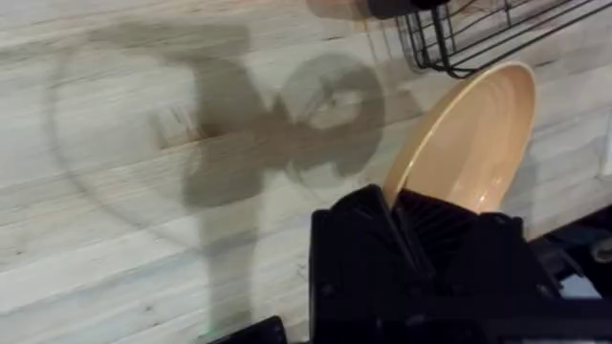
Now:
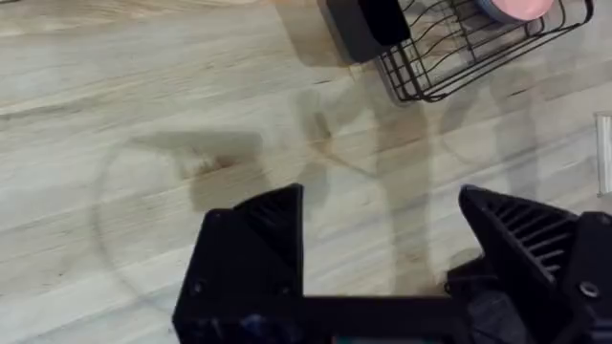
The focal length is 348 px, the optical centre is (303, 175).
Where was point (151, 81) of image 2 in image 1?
[120, 24]
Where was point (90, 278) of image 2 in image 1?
[54, 257]
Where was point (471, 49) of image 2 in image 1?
[508, 9]
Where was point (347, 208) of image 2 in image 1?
[345, 186]
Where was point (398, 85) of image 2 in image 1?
[420, 49]
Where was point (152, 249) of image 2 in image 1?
[126, 227]
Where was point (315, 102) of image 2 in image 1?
[321, 63]
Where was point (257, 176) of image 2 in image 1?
[248, 148]
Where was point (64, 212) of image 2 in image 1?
[16, 184]
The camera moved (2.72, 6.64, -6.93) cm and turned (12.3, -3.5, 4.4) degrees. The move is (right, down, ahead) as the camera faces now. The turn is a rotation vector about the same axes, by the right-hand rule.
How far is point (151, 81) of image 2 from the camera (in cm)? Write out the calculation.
Match in image 1: (120, 24)
Lens distortion: small
With the camera's turn undone = (120, 24) rotated by (-12.3, 3.5, -4.4) degrees = (149, 121)
Parallax in y = 121 - 81 = 40 px
Pixels from centre = 121 - 175 = -54 px
Depth = (focal length × move down - pixels from centre × move ahead) / parallax = (348 × 6.64 - (-54) × (-6.93)) / 40 = (2310.72 - 374.22) / 40 = 1936.5 / 40 = 48.4 cm
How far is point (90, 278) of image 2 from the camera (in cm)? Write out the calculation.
Match in image 1: (54, 257)
Lens distortion: small
With the camera's turn undone = (54, 257) rotated by (-12.3, 3.5, -4.4) degrees = (76, 356)
Parallax in y = 356 - 278 = 78 px
Pixels from centre = 356 - 175 = 181 px
Depth = (focal length × move down - pixels from centre × move ahead) / parallax = (348 × 6.64 - 181 × (-6.93)) / 78 = (2310.72 - (-1254.33)) / 78 = 3565.05 / 78 = 45.7 cm
